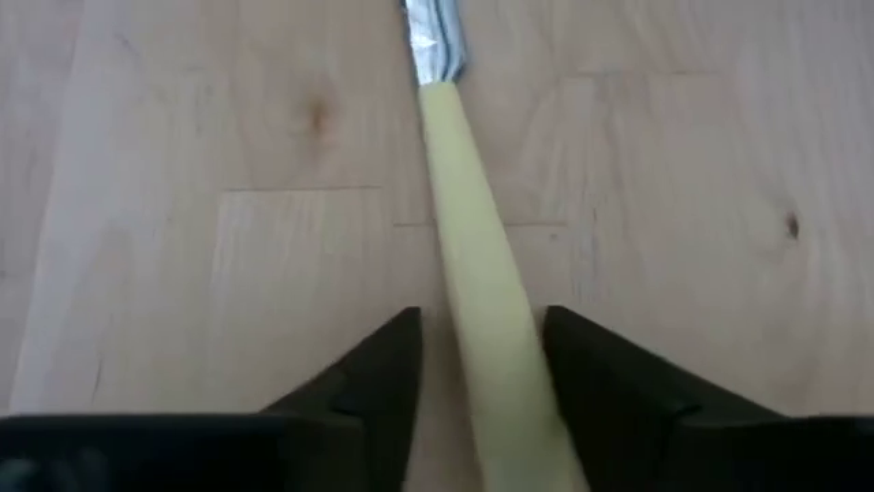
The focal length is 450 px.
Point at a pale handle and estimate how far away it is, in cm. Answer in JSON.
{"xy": [523, 450], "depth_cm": 8.7}
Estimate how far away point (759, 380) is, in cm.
9.1
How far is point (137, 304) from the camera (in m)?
0.085
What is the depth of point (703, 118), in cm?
9.8
